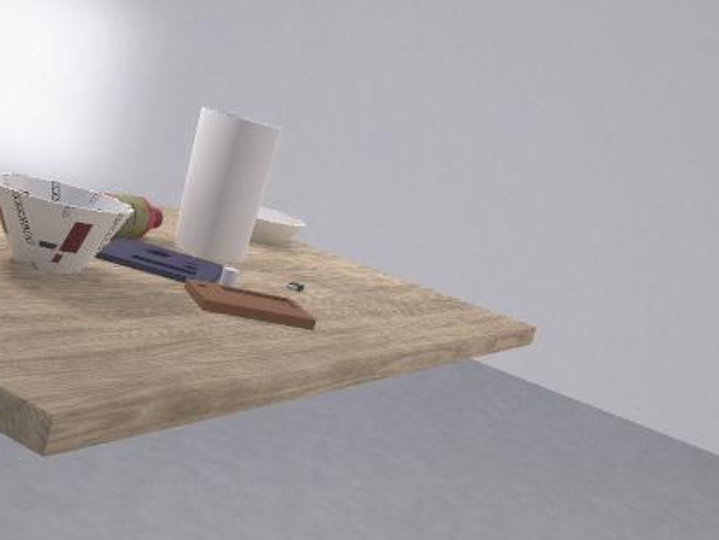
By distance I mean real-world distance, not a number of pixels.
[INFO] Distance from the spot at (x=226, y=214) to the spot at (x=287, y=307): 273 mm
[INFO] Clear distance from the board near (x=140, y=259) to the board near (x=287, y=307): 15 mm
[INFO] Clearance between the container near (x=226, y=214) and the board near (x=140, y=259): 61 mm
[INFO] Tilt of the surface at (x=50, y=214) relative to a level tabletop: 65 deg
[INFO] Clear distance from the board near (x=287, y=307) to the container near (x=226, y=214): 212 mm
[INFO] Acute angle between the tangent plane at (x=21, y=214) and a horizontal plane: 63 deg
